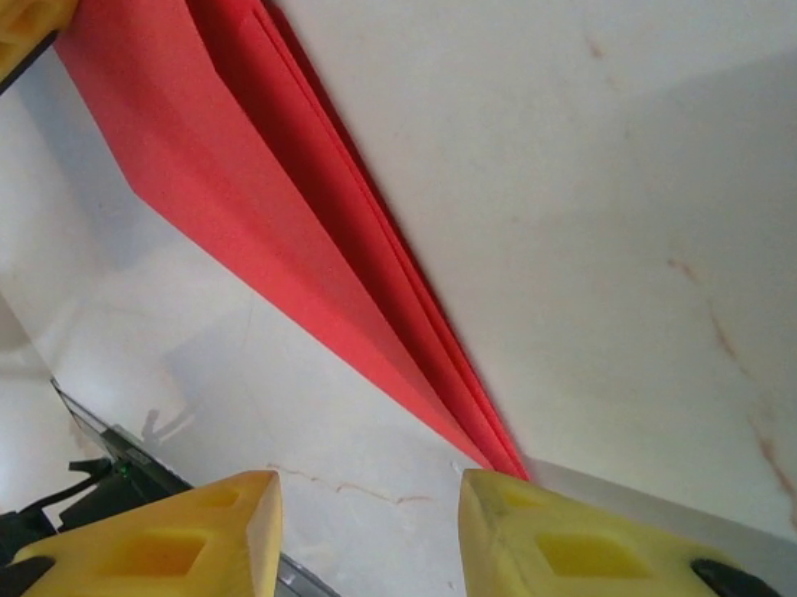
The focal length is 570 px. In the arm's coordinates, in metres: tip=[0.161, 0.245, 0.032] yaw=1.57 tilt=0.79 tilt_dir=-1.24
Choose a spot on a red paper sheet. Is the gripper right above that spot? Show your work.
Red paper sheet: pixel (216, 121)
Going straight down, the gripper lands at: (446, 426)
Offset right in the image ~ -0.060 m
Offset up in the image ~ 0.041 m
Image right, in the arm's axes = (cos(yaw), sin(yaw)) = (cos(1.57), sin(1.57)) = (0.001, 1.000)
Image up, in the arm's axes = (-sin(yaw), cos(yaw)) = (-1.000, 0.001)
Move = offset right * image right + offset up * image up = -0.060 * (0.001, 1.000) + 0.041 * (-1.000, 0.001) = (-0.041, -0.060) m
Target = tip + move = (0.161, 0.245) + (-0.041, -0.060) = (0.120, 0.185) m
Distance to move = sqrt((-0.041)**2 + (-0.060)**2) = 0.073 m
Lined up (within 0.02 m)? 0.073 >= 0.02, so no
